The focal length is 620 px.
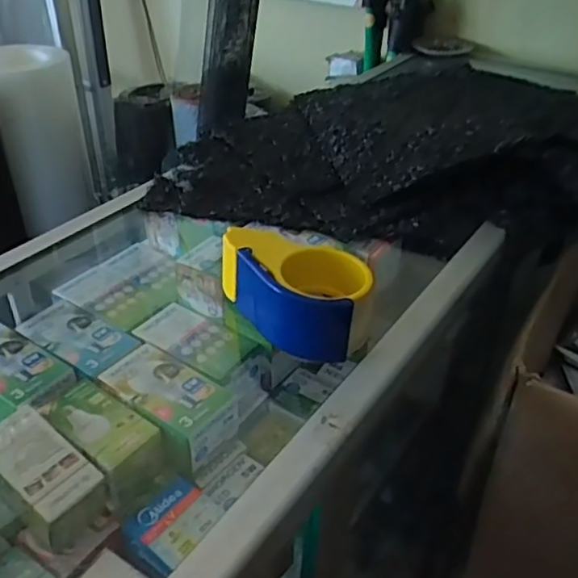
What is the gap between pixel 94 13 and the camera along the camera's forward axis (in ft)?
6.067

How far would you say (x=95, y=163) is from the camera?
2021mm

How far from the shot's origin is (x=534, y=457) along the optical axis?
0.567 meters

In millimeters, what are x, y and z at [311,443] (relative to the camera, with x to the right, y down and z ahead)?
(15, 106, 422)

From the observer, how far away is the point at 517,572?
0.666 metres

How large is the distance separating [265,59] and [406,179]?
110.8 cm

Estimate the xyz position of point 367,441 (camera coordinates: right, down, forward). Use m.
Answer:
(0.109, 0.211, 0.853)

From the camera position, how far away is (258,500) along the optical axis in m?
0.382

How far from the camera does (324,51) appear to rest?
60.53 inches

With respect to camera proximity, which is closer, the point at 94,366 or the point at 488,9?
the point at 94,366

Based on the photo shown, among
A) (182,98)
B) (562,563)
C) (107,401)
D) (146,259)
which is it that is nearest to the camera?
(107,401)

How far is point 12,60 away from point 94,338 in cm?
113.3

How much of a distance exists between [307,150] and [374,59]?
70.1 cm

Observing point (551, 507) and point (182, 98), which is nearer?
point (551, 507)

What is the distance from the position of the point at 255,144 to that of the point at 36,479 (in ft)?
1.694

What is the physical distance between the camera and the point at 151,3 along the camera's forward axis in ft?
6.062

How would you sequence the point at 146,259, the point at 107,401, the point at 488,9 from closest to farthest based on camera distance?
the point at 107,401
the point at 146,259
the point at 488,9

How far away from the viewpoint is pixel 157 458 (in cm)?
53.9

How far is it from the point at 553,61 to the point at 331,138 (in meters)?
0.784

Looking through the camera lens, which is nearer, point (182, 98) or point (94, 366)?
point (94, 366)

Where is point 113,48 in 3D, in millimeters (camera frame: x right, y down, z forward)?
(-545, -748, 1917)

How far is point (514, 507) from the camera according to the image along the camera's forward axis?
2.028 ft

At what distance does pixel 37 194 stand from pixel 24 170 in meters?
0.066
